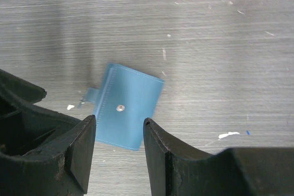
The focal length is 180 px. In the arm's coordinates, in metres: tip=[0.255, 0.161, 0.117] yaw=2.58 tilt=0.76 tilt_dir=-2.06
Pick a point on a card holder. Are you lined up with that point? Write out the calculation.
Card holder: at (129, 108)
Going straight down, the gripper lands at: (124, 107)
Error right in the image ≈ 0.007 m
Error up in the image ≈ -0.002 m
Image right, in the arm's axes = (cos(yaw), sin(yaw)) = (cos(2.58), sin(2.58)) = (-0.846, 0.533)
Image up, in the arm's axes = (-sin(yaw), cos(yaw)) = (-0.533, -0.846)
Move = error right * image right + error up * image up = 0.007 * (-0.846, 0.533) + (-0.002) * (-0.533, -0.846) = (-0.005, 0.005) m
Goal = tip + move = (0.255, 0.161) + (-0.005, 0.005) = (0.250, 0.166) m
Distance to move = sqrt((-0.005)^2 + 0.005^2) = 0.007 m
Lined up (within 0.02 m)? 0.007 < 0.02, so yes
